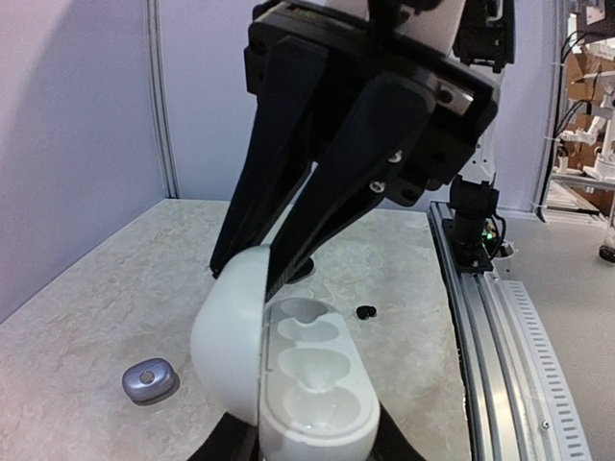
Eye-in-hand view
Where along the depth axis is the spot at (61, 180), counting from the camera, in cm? 53.8 cm.
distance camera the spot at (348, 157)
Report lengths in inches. 3.5 in.
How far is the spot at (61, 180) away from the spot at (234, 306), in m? 0.680 m.
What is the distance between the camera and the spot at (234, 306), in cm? 7.1 cm.
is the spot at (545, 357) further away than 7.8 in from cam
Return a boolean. True
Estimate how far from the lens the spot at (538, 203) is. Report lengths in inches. 27.1 in.
